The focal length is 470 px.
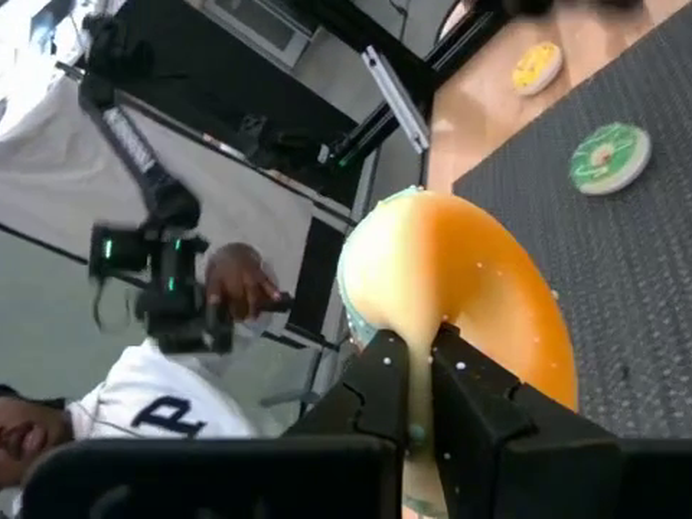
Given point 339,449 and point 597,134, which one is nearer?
point 339,449

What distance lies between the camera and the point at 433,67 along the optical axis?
61.4cm

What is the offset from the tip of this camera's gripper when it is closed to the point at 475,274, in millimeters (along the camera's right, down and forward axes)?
(16, -16, 7)

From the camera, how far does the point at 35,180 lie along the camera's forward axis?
183.8 cm

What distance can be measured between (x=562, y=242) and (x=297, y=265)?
253.9cm

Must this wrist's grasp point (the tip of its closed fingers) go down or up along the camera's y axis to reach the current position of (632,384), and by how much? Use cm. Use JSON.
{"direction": "down", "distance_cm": 4.2}

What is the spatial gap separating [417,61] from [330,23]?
11.7 cm

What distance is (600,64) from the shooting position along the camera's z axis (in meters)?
0.355

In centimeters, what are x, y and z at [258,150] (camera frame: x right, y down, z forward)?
(-14.5, -18.3, 79.7)

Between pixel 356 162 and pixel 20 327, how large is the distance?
156.5 cm

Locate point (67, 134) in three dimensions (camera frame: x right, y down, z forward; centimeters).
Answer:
(-113.3, -50.7, 195.9)

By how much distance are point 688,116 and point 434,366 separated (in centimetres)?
27.7

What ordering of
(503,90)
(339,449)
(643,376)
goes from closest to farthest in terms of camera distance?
(339,449) < (643,376) < (503,90)

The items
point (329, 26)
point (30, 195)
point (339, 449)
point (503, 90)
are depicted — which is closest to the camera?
point (339, 449)

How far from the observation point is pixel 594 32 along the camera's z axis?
0.378 metres

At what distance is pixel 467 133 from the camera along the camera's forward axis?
19.27 inches

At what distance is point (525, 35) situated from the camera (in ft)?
1.561

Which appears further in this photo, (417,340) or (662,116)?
(662,116)

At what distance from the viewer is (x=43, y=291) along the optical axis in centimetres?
180.4

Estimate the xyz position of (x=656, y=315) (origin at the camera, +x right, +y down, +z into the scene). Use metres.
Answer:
(0.157, 0.028, 0.228)

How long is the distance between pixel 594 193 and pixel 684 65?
9.5 cm

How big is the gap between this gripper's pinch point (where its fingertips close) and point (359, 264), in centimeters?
2.3

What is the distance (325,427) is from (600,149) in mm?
303

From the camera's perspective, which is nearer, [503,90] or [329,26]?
[503,90]

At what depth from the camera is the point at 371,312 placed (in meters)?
0.106

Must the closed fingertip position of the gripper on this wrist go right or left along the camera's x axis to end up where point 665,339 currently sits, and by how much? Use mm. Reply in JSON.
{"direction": "right", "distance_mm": 139}

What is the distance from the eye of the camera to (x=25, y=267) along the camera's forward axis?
5.917 ft
